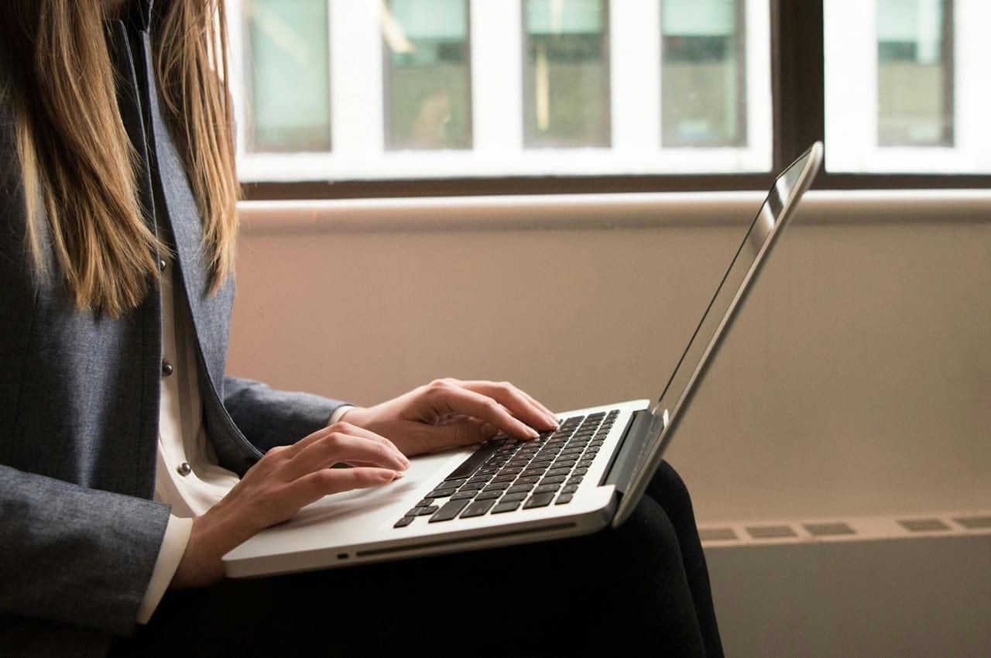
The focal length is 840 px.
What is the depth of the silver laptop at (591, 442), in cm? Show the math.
Edge pixels: (226, 574), (821, 156)
Actual size ≈ 45.3 cm
Apparent size = √((821 - 226)² + (574 - 156)²) = 727 px
Distance from the camera = focal length × actual size / apparent size = 840 × 45.3 / 727 = 52.3 cm
